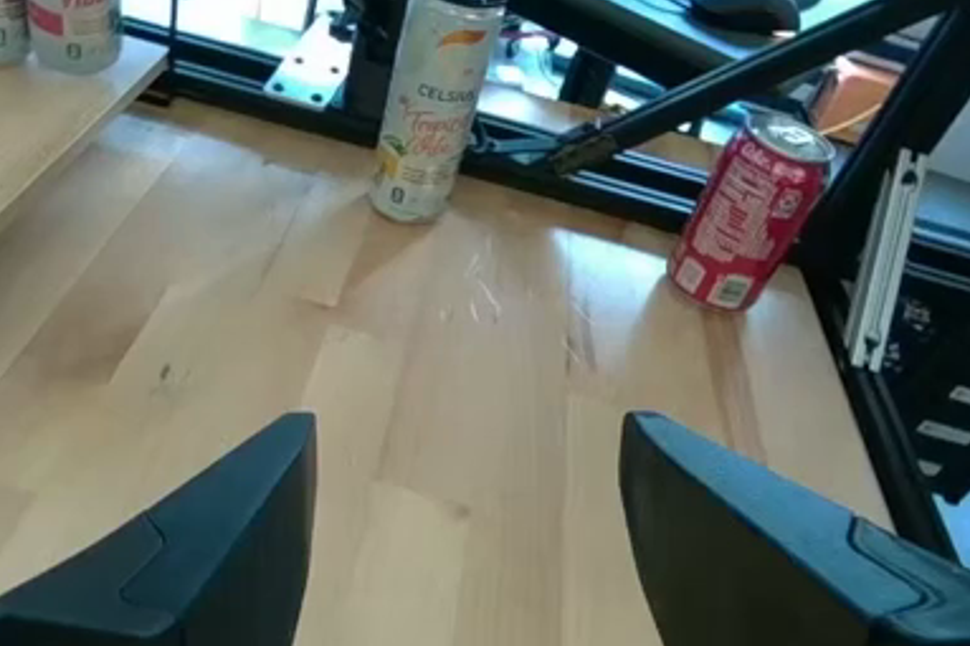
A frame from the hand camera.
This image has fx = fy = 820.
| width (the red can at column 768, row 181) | 2.4 inches. |
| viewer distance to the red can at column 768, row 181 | 19.1 inches. |
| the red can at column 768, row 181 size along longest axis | 5.0 inches. |
